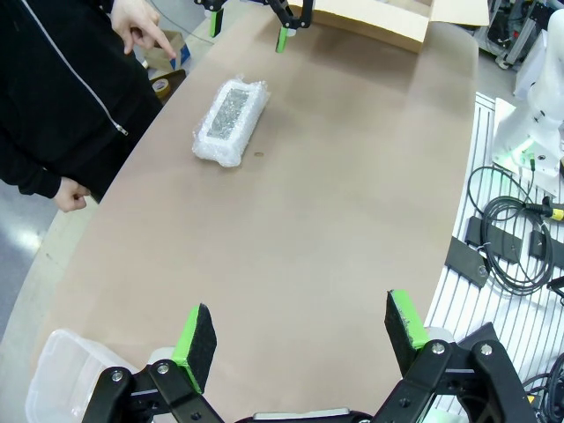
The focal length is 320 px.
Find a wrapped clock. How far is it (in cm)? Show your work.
Position in the image: (231, 119)
Opposite edges: (209, 110), (254, 130)
Span in pixels = √((254 - 209)² + (130 - 110)²) = 49 px
Real span ≈ 8.7 cm
Distance from the camera = focal length · real span / span in pixels = 320 · 8.7 / 49 = 56.8 cm
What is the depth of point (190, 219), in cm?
51.3
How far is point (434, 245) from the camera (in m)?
0.471
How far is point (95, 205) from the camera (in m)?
1.537
